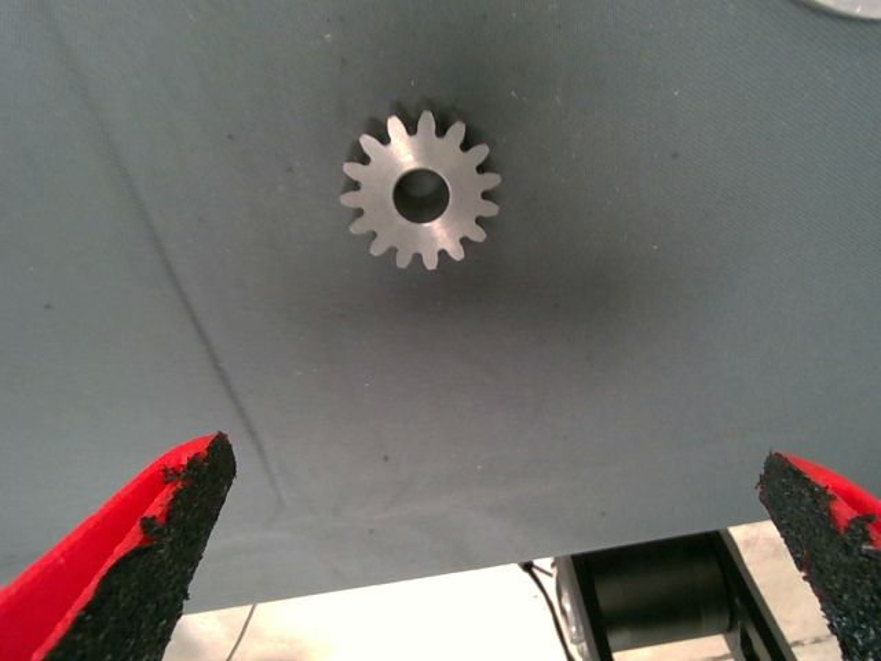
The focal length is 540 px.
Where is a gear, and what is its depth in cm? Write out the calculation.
Pixel: (408, 152)
Endpoints: (369, 135), (463, 237)
Size in pixels = sqrt((463 - 369)^2 + (237 - 135)^2) = 139 px
Actual size: about 3.6 cm
Distance = focal length * actual size / size in pixels = 540 * 3.6 / 139 = 14.0 cm
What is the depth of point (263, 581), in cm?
25.5
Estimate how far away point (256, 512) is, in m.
0.230
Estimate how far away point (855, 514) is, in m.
0.074
